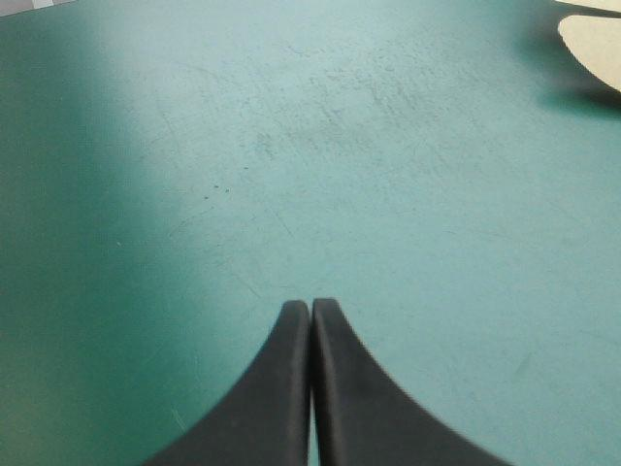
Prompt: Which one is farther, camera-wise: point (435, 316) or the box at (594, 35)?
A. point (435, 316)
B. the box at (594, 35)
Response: B. the box at (594, 35)

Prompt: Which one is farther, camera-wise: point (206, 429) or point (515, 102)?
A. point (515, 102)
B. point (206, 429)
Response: A. point (515, 102)

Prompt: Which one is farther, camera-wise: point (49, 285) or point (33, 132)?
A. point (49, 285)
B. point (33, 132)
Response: B. point (33, 132)

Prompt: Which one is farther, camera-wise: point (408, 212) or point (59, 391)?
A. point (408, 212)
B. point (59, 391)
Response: A. point (408, 212)

